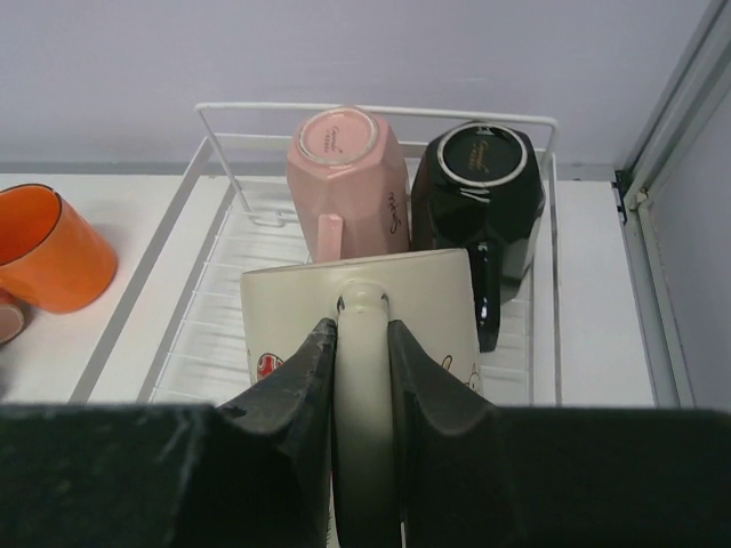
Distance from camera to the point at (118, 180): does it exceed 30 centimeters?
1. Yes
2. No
1
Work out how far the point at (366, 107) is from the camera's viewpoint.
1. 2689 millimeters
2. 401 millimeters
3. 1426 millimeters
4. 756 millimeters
2
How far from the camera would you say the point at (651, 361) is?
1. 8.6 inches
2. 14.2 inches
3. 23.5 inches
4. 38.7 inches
2
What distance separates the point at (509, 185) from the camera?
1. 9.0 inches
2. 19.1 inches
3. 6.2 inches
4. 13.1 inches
1
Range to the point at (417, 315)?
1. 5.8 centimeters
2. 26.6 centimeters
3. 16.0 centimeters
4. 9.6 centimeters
3
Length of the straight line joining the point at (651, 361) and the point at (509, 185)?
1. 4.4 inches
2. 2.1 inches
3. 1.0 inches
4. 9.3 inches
4
